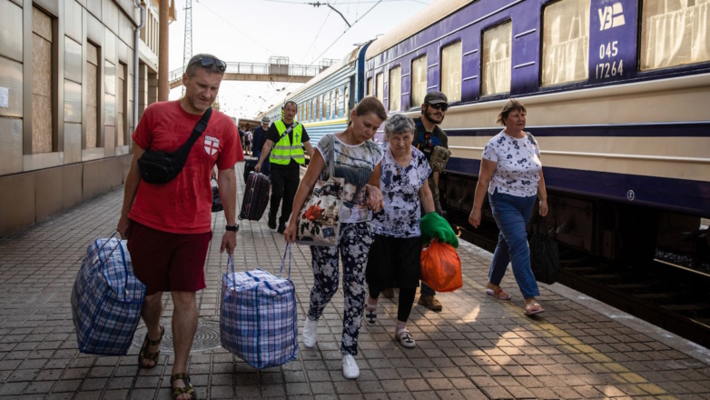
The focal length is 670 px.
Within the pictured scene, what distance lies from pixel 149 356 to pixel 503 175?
302cm

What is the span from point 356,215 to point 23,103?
6754 millimetres

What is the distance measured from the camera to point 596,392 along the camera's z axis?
375 centimetres

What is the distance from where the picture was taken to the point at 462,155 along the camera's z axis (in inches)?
365

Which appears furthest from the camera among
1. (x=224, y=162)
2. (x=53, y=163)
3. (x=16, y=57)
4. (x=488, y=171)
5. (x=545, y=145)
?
(x=53, y=163)

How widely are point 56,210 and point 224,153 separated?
780cm

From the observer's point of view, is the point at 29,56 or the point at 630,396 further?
the point at 29,56

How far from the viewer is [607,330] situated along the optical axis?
4898 mm

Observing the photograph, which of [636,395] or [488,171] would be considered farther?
[488,171]

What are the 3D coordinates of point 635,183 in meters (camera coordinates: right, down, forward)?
(2.30, -0.14, 5.52)

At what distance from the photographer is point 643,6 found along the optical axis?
17.9ft

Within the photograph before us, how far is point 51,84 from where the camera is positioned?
1062 centimetres

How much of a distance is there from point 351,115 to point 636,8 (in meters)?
2.98

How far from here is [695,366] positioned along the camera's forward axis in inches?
163

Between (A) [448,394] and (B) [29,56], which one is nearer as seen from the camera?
(A) [448,394]

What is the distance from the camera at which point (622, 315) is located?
523 centimetres

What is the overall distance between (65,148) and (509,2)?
24.8 feet

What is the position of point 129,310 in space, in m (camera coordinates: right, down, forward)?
(-1.24, 0.61, 3.69)

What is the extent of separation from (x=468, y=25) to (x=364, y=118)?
5.54 meters

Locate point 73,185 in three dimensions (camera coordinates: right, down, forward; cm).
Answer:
(-482, -24, 1152)

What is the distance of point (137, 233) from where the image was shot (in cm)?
353

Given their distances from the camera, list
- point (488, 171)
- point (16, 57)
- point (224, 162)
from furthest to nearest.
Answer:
point (16, 57)
point (488, 171)
point (224, 162)

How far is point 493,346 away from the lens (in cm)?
450
